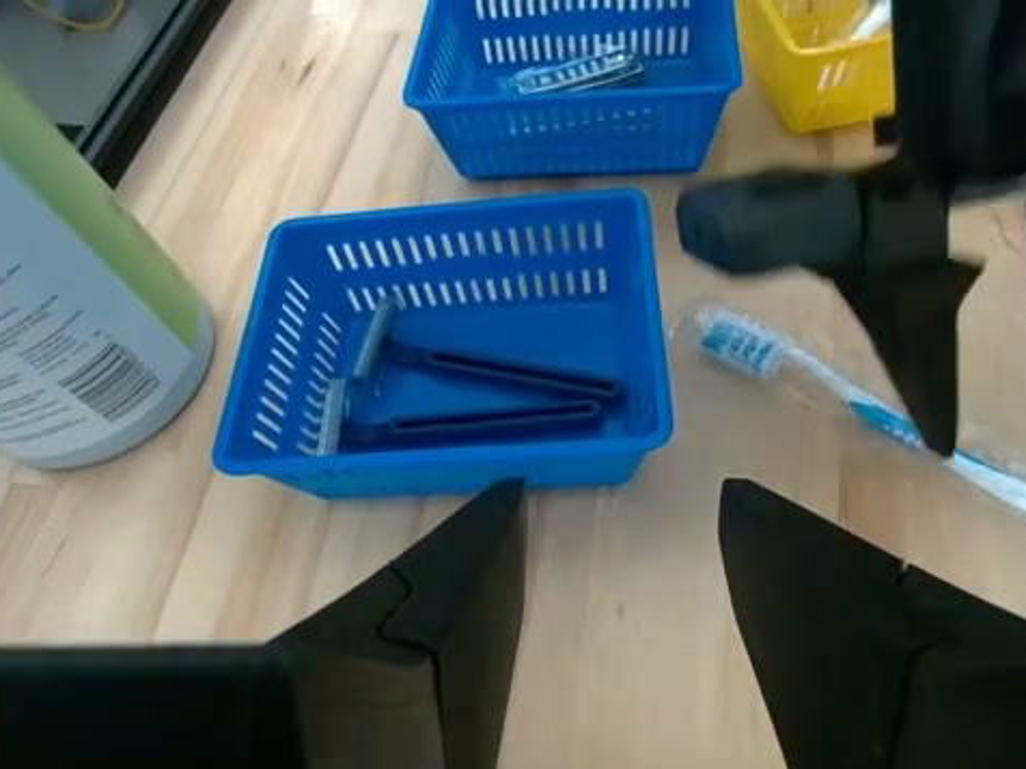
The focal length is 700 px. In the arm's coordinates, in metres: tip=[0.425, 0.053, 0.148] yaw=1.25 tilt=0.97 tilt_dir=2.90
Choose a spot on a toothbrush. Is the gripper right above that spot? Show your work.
Toothbrush: pixel (746, 347)
Where the gripper would land: (645, 709)
Offset right in the image ≈ 0.050 m
Offset up in the image ≈ 0.135 m
Image right, in the arm's axes = (cos(yaw), sin(yaw)) = (cos(1.25), sin(1.25)) = (0.315, 0.949)
Image up, in the arm's axes = (-sin(yaw), cos(yaw)) = (-0.949, 0.315)
Move = offset right × image right + offset up × image up = 0.050 × (0.315, 0.949) + 0.135 × (-0.949, 0.315) = (-0.112, 0.090) m
New position = tip + move = (0.425, 0.053) + (-0.112, 0.090) = (0.313, 0.143) m
Distance to move = √((-0.112)² + 0.090²) = 0.144 m
Lined up (within 0.02 m)? 0.144 ≥ 0.02, so no
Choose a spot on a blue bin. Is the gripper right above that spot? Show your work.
Blue bin: pixel (624, 130)
Where the gripper would land: (645, 709)
Offset right in the image ≈ 0.006 m, after correcting for the viewing angle (in raw pixels, the point is left of the landing spot)
Offset up in the image ≈ 0.239 m
Image right, in the arm's axes = (cos(yaw), sin(yaw)) = (cos(1.25), sin(1.25)) = (0.315, 0.949)
Image up, in the arm's axes = (-sin(yaw), cos(yaw)) = (-0.949, 0.315)
Move = offset right × image right + offset up × image up = 0.006 × (0.315, 0.949) + 0.239 × (-0.949, 0.315) = (-0.225, 0.081) m
New position = tip + move = (0.425, 0.053) + (-0.225, 0.081) = (0.200, 0.134) m
Distance to move = √((-0.225)² + 0.081²) = 0.239 m
Lined up (within 0.02 m)? 0.239 ≥ 0.02, so no
